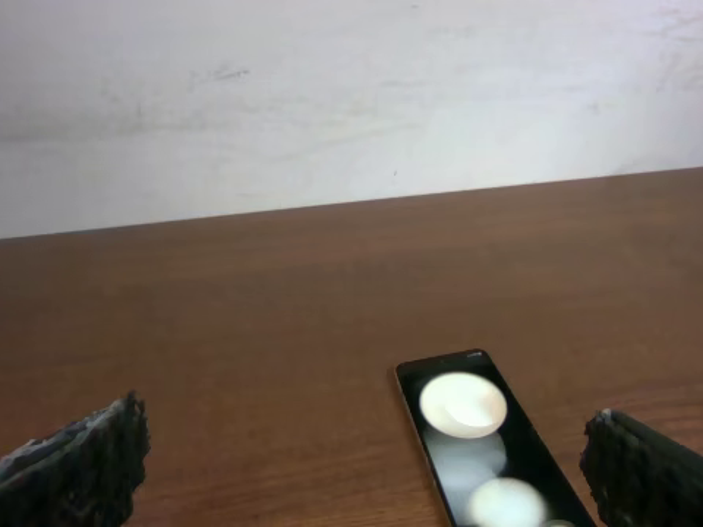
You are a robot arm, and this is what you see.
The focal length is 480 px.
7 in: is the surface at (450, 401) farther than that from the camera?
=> Yes
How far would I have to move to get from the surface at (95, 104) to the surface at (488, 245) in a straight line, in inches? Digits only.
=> 18.1
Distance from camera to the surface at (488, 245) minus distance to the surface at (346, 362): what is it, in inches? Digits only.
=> 5.6
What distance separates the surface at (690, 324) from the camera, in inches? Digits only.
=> 14.5
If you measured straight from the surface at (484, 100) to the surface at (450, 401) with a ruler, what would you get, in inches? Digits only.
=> 16.3
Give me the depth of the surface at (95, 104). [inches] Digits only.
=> 21.3
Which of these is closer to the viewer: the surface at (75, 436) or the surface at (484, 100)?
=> surface at (75, 436)
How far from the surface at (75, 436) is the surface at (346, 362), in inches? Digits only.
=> 11.4
